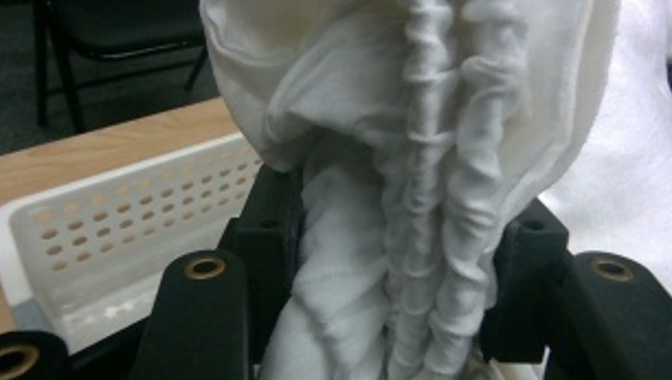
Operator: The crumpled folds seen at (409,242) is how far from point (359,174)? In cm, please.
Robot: About 2cm.
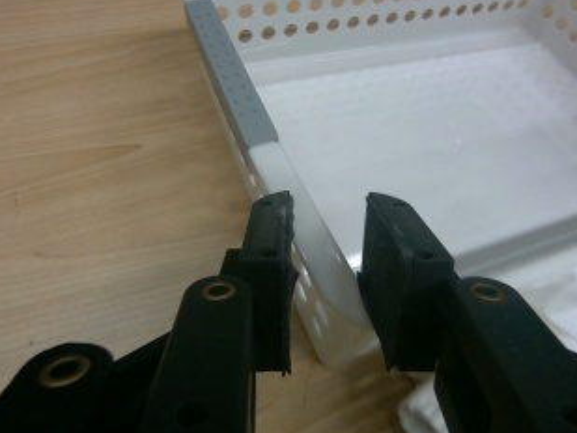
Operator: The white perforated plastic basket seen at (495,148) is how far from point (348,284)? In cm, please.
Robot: About 20cm.
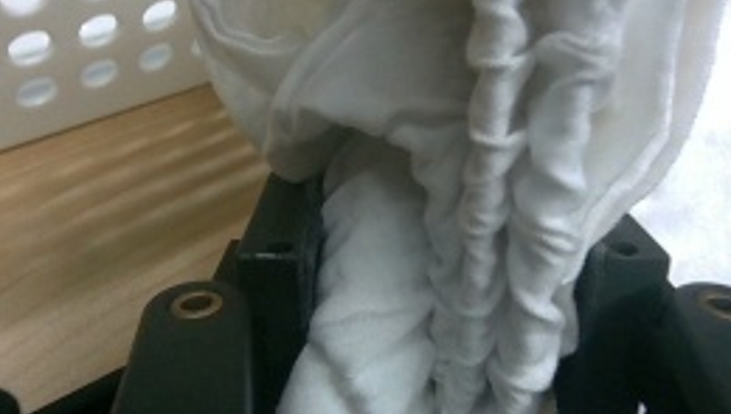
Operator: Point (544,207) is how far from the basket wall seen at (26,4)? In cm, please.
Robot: About 11cm.
